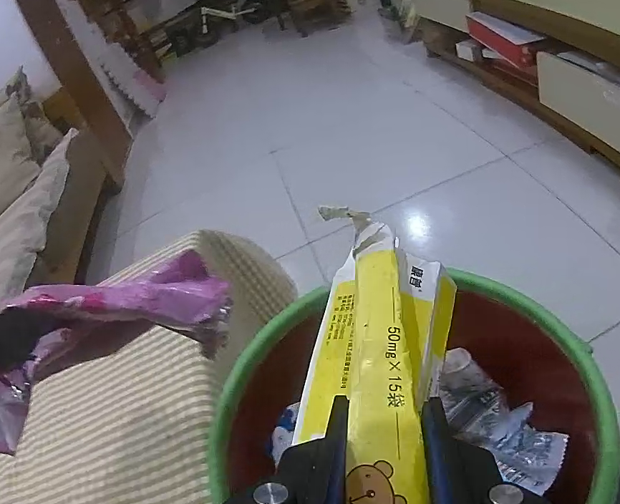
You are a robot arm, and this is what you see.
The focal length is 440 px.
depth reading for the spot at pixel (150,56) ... 136.2 inches
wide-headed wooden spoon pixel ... not in the image
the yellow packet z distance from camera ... 4.4 inches
